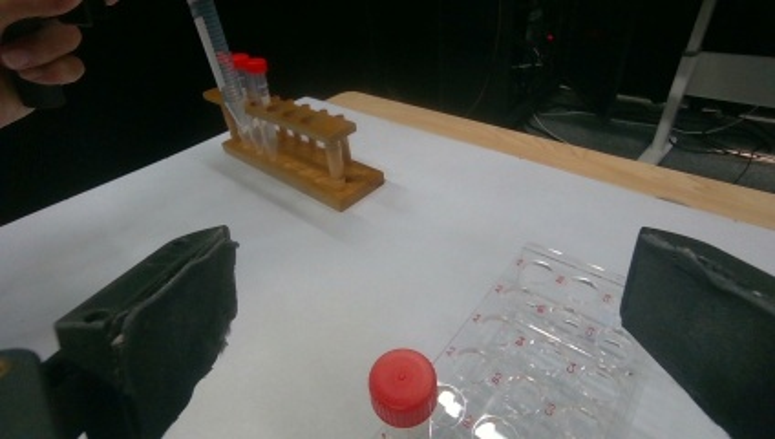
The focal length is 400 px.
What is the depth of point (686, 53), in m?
1.311
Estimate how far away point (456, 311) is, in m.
0.294
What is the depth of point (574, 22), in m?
1.798
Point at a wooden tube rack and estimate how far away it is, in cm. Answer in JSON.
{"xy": [313, 165], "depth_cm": 46.4}
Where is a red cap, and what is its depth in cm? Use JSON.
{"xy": [403, 377], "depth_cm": 12.0}
